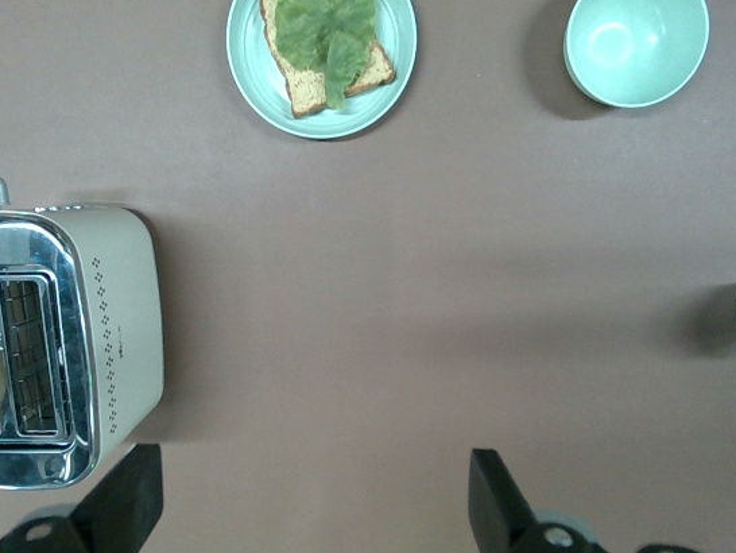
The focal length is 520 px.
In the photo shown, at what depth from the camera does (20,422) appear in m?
0.453

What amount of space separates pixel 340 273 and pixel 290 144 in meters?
0.155

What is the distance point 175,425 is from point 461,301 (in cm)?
38.1

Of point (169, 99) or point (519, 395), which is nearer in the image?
point (169, 99)

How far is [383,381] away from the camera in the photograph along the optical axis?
62.7 centimetres

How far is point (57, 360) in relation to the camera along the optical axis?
43.9 cm

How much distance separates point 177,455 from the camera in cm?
64.4

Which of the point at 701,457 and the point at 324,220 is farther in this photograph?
the point at 701,457

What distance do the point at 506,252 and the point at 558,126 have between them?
0.149 m

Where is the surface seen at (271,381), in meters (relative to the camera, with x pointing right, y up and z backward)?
(-0.117, -0.126, -0.628)

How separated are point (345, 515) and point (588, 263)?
42.6cm

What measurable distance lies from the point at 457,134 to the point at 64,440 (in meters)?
0.496

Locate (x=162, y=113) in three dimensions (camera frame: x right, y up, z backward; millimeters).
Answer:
(-231, 182, -577)

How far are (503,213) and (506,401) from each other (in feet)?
0.733

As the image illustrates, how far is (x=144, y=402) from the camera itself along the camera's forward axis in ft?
1.845

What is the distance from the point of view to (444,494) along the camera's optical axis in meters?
0.651

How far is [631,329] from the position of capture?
61.7cm

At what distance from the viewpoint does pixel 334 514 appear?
65.6 centimetres

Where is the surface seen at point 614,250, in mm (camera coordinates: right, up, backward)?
(279, 30, -601)

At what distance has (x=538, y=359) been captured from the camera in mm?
622

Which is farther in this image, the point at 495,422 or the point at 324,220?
the point at 495,422
